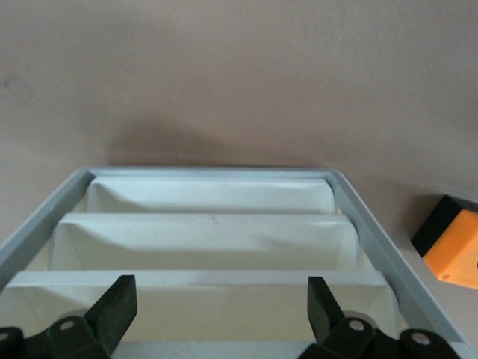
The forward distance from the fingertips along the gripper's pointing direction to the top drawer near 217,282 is 0.024 m.
